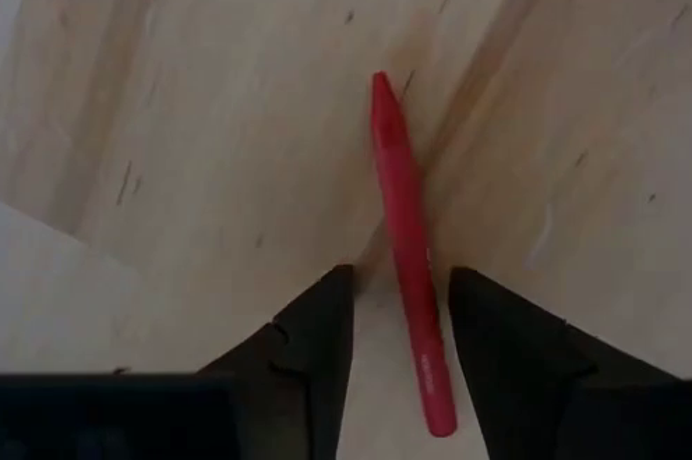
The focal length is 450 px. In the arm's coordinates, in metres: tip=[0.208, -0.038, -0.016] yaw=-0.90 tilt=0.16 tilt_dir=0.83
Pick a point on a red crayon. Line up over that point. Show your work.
Red crayon: at (394, 167)
Where the gripper would land: (410, 291)
Gap right in the picture ≈ -0.005 m
Gap up in the picture ≈ 0.031 m
Picture right, in the arm's axes = (cos(yaw), sin(yaw)) = (cos(-0.90), sin(-0.90)) = (0.622, -0.783)
Picture up, in the arm's axes = (-sin(yaw), cos(yaw)) = (0.783, 0.622)
Move = gap right · picture right + gap up · picture up = -0.005 · (0.622, -0.783) + 0.031 · (0.783, 0.622) = (0.021, 0.023) m
New position = tip + move = (0.208, -0.038) + (0.021, 0.023) = (0.229, -0.015) m
Length of the move = √(0.021² + 0.023²) = 0.031 m
Lined up already (within 0.02 m)? 0.031 ≥ 0.02, so no
